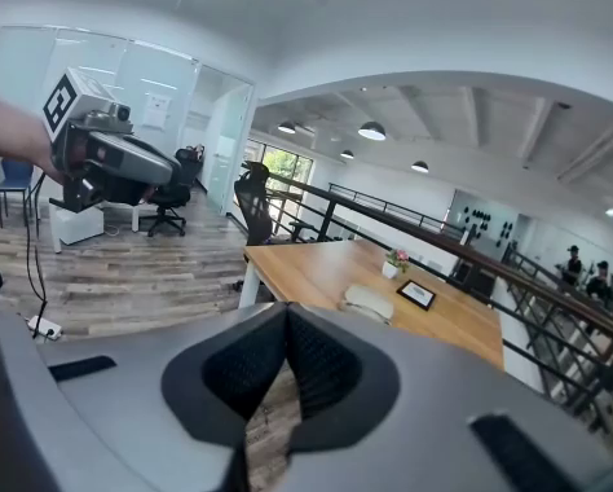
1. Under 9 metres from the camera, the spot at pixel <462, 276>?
Yes.
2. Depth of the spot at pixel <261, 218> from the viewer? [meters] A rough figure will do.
Roughly 1.6 metres.
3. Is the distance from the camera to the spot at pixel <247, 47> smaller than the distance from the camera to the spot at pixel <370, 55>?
No.
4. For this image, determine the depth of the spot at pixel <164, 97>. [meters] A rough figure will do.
Roughly 1.8 metres.
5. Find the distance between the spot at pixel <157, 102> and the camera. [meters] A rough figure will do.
Roughly 1.8 metres.
